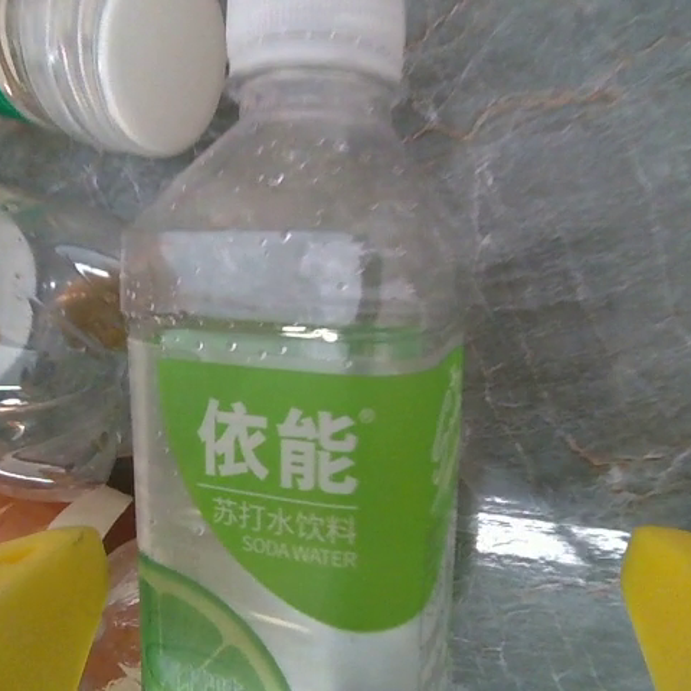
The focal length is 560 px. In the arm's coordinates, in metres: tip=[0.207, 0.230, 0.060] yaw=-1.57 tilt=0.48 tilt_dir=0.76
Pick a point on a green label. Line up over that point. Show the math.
Green label: pixel (318, 475)
Where the gripper would land: (363, 552)
Error right in the image ~ -0.003 m
Error up in the image ~ 0.017 m
Image right, in the arm's axes = (cos(yaw), sin(yaw)) = (cos(-1.57), sin(-1.57)) = (0.001, -1.000)
Image up, in the arm's axes = (-sin(yaw), cos(yaw)) = (1.000, 0.001)
Move = error right * image right + error up * image up = -0.003 * (0.001, -1.000) + 0.017 * (1.000, 0.001) = (0.017, 0.003) m
Goal = tip + move = (0.207, 0.230) + (0.017, 0.003) = (0.224, 0.233) m
Distance to move = sqrt(0.017**2 + 0.003**2) = 0.017 m
Lined up to begin with (within 0.02 m)? 0.017 < 0.02, so yes
